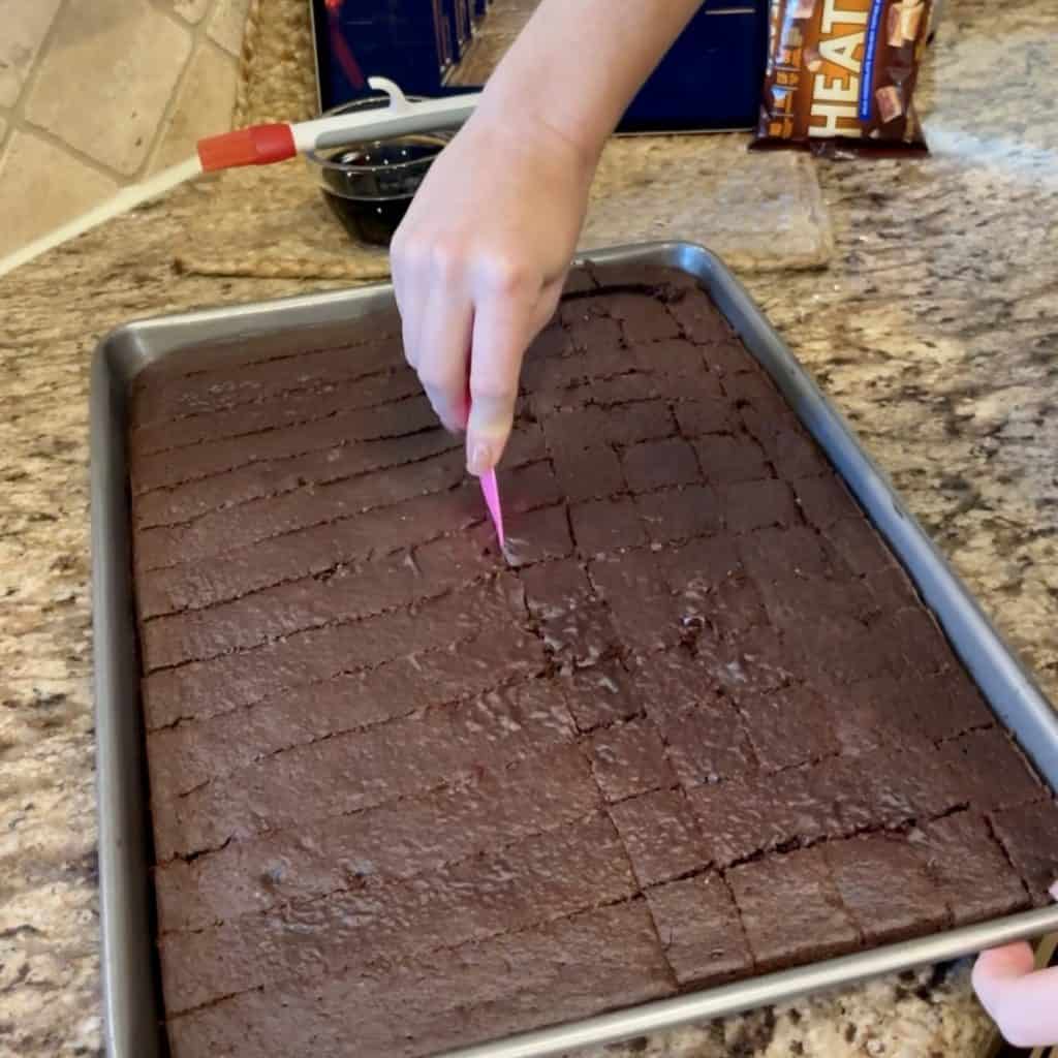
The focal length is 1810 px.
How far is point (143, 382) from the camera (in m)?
1.01
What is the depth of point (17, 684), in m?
0.84
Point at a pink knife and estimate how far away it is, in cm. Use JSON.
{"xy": [493, 502], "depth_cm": 84.7}
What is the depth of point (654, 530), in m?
0.87
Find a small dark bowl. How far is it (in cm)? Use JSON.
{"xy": [375, 177], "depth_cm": 112.1}
